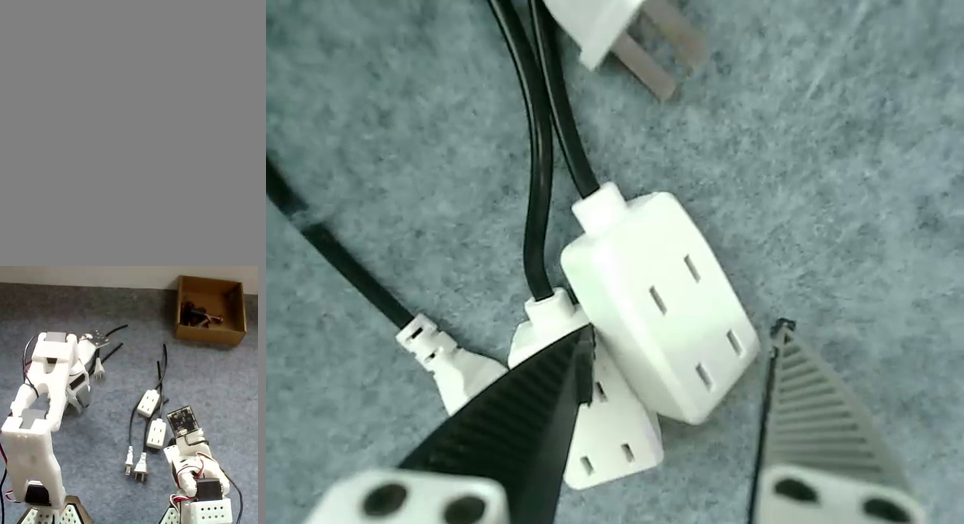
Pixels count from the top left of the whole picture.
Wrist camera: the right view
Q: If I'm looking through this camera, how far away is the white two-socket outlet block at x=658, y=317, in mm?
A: 105
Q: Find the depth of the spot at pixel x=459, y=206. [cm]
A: 12.3
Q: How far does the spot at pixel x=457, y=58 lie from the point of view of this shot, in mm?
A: 108
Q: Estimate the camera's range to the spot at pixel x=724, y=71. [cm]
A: 10.8
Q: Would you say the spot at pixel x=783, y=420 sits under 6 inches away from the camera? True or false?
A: True.
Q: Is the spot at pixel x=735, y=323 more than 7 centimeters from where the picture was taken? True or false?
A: True.
